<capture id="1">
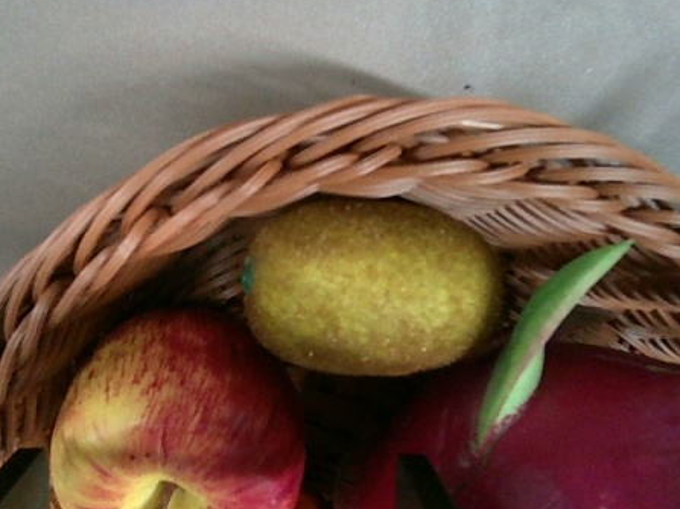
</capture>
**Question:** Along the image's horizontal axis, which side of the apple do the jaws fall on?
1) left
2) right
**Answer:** 2

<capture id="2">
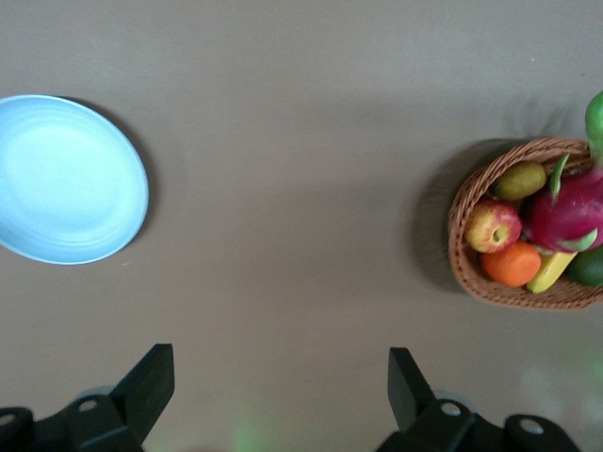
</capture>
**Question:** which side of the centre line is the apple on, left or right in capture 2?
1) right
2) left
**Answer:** 1

